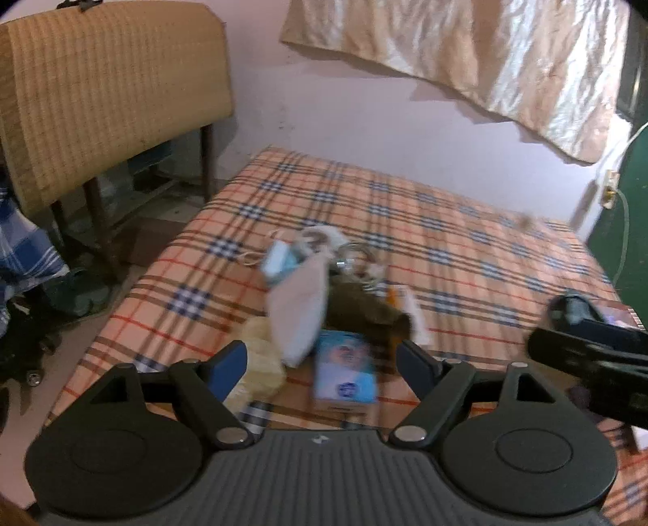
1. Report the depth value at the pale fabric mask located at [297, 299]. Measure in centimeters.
The z-distance from the camera to the pale fabric mask located at [297, 299] is 26.5 centimeters.
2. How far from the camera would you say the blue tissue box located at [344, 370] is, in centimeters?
Relative to the camera, the blue tissue box located at [344, 370] sits at a depth of 25.7 centimeters.
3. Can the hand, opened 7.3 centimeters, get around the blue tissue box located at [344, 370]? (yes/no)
yes
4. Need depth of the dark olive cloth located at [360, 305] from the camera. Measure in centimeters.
The z-distance from the camera to the dark olive cloth located at [360, 305] is 28.6 centimeters.
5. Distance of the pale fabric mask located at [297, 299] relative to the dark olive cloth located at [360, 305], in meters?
Taking depth into account, the dark olive cloth located at [360, 305] and the pale fabric mask located at [297, 299] are 0.062 meters apart.
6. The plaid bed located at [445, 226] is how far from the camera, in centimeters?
The plaid bed located at [445, 226] appears at a camera distance of 51.8 centimeters.
